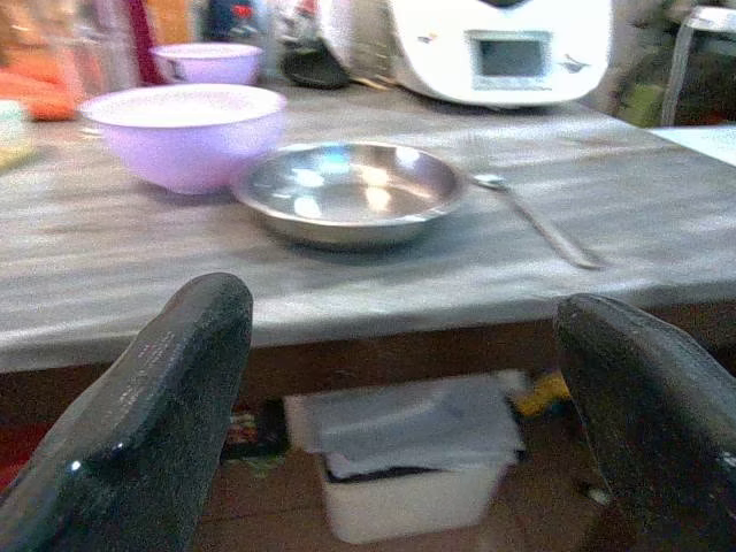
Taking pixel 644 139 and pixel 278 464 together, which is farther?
pixel 278 464

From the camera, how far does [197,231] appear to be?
32.6 centimetres

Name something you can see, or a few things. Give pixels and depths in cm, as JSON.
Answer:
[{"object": "steel bowl", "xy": [351, 190], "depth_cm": 36.3}]

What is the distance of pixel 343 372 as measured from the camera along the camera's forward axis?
26.8 centimetres

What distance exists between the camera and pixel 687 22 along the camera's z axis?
69.1 cm

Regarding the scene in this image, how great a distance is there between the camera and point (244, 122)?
12.97 inches

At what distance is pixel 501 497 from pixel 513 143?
71.7cm

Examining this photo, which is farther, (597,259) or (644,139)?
(644,139)

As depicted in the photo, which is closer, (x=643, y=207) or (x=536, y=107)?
(x=643, y=207)

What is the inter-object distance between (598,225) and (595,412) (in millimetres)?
293

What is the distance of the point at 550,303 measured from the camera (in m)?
0.27

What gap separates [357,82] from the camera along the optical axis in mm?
754

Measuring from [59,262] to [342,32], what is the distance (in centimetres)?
60.2

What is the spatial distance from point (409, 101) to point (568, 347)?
615mm

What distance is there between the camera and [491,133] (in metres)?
0.53

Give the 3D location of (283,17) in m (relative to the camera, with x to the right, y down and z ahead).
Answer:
(-0.140, -0.409, 0.742)

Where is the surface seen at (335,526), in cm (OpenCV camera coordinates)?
(-6.6, 45.7, 84.3)

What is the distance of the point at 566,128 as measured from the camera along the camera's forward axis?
55.9cm
